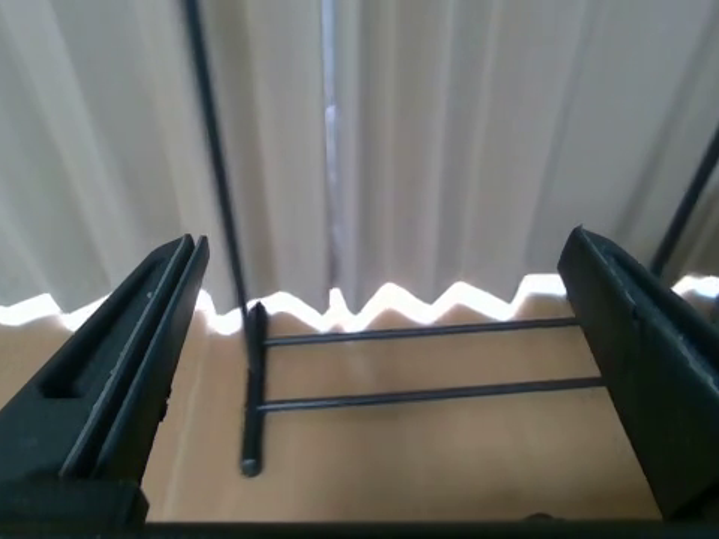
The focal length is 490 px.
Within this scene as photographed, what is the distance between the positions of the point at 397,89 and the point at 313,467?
686 millimetres

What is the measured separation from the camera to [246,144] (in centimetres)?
89.7

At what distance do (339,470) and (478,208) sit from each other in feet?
1.893

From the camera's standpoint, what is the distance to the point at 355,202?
0.951 meters

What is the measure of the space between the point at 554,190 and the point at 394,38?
0.456 meters

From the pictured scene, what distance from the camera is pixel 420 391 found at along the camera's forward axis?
0.997m

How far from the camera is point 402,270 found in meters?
1.106

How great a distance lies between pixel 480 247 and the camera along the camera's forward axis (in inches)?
42.43

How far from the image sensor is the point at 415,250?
105.8 centimetres

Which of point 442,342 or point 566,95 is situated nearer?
point 566,95

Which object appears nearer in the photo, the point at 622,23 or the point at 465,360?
the point at 622,23

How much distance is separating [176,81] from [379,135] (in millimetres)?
357

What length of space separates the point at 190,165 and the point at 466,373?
0.686m

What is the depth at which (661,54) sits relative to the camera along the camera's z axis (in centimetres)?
83.5

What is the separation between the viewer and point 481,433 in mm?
934

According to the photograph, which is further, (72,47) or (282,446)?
(282,446)

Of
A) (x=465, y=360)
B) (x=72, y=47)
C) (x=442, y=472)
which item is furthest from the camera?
(x=465, y=360)

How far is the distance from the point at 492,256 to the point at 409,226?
20.6 cm

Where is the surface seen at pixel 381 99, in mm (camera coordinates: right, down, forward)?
(37, -298, 859)

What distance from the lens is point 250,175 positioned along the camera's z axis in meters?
0.938

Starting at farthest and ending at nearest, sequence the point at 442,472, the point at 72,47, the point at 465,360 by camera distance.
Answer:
the point at 465,360 → the point at 442,472 → the point at 72,47

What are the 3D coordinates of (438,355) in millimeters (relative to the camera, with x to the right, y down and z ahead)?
(170, 187, 1074)

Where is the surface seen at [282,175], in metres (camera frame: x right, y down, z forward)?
(-0.148, -0.180, 0.937)
